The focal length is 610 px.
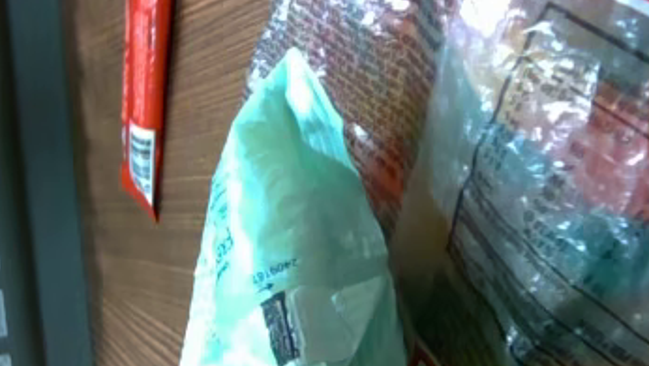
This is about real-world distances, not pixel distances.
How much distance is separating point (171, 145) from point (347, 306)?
0.166m

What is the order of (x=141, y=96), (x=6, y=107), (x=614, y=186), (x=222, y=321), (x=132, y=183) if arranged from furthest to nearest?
1. (x=6, y=107)
2. (x=132, y=183)
3. (x=141, y=96)
4. (x=222, y=321)
5. (x=614, y=186)

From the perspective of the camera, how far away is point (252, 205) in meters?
0.094

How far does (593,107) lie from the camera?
7.4cm

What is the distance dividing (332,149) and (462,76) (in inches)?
0.95

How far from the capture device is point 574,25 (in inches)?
2.97

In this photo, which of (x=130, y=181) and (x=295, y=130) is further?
(x=130, y=181)

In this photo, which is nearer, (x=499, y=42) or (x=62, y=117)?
(x=499, y=42)

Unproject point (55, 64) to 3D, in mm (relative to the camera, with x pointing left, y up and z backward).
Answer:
(145, 63, -337)

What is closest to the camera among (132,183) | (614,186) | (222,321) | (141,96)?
(614,186)

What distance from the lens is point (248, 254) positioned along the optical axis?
0.092 m

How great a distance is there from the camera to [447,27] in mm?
92

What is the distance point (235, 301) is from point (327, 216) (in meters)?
0.019

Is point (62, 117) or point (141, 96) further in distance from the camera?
point (62, 117)

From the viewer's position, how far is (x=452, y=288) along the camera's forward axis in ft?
0.315

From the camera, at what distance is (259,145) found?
98 millimetres

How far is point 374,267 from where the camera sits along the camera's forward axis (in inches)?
3.69

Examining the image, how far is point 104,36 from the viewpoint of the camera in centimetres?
29.0

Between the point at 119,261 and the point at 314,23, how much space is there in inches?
8.53

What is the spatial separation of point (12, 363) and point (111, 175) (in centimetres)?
12.1

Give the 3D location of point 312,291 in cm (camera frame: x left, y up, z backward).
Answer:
(0.2, -1.6, -8.7)

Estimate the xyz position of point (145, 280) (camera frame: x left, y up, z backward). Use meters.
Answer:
(0.081, -0.045, -0.274)

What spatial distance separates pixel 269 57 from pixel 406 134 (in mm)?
47
